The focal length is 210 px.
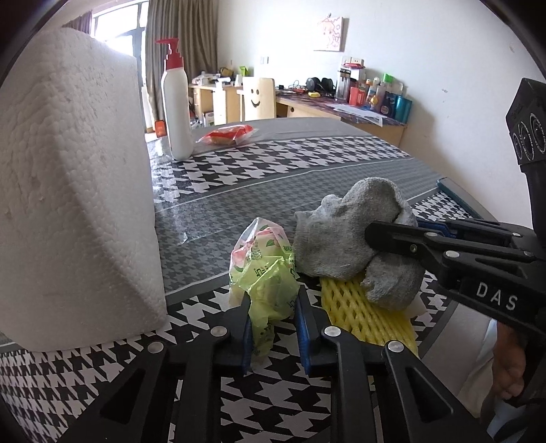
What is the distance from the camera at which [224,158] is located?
0.951 feet

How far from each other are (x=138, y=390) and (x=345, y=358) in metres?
0.074

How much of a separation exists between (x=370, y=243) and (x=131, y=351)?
0.171m

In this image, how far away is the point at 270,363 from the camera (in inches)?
4.20

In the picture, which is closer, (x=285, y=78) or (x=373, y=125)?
(x=373, y=125)

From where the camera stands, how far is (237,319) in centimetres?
8.8

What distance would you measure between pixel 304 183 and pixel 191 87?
3111 mm

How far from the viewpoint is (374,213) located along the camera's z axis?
12.4cm

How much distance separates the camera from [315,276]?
15.1 cm

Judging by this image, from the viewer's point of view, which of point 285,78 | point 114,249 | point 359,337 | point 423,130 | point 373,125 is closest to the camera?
point 114,249

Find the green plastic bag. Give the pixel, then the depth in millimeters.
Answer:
[264,273], 106 millimeters

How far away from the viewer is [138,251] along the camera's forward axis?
9.4 centimetres

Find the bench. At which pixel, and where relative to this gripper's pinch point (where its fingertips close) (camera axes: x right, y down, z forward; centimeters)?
[341,164], offset (10.5, -14.9, 17.2)

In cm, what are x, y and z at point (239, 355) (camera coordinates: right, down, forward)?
(-1.3, 4.4, 6.8)

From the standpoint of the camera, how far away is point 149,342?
0.349 ft

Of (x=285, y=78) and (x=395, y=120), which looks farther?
(x=285, y=78)

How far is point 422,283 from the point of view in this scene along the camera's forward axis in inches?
5.92

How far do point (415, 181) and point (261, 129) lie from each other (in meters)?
0.319

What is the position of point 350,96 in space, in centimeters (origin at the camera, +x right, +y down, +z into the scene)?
(42.4, -79.0, 93.0)
